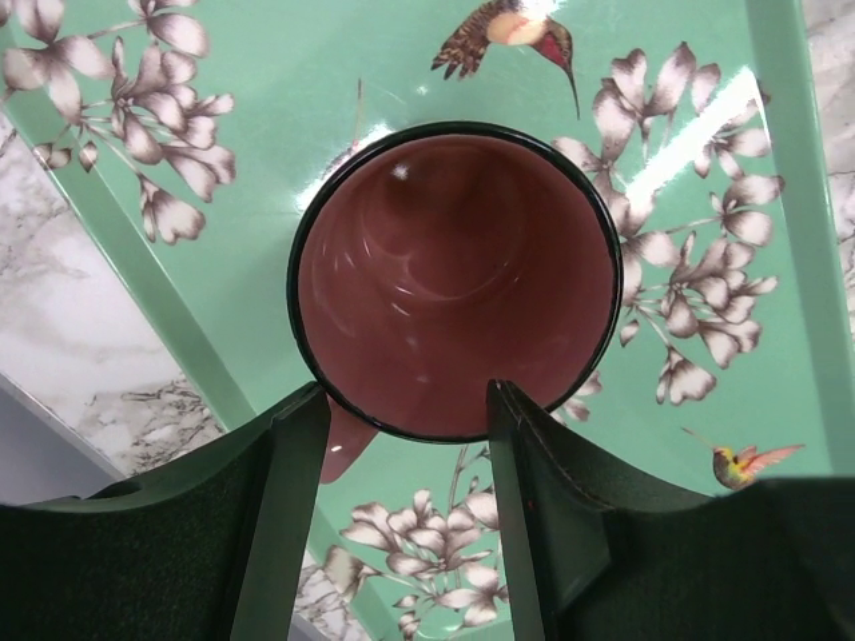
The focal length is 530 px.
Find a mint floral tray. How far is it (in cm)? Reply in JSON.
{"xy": [189, 120], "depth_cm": 22.7}
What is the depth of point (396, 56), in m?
0.219
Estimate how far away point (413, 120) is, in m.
0.229
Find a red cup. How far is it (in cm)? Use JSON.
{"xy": [456, 261], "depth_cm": 21.8}
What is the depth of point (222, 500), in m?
0.074
